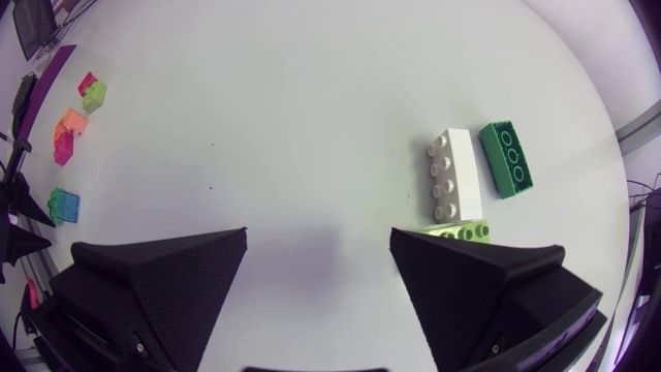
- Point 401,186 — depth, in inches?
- 6.5 in
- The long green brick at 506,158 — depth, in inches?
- 6.0 in
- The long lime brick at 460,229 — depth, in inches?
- 5.4 in
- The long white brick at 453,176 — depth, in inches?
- 5.4 in
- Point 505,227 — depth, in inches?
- 6.1 in
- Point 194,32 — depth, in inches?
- 8.3 in
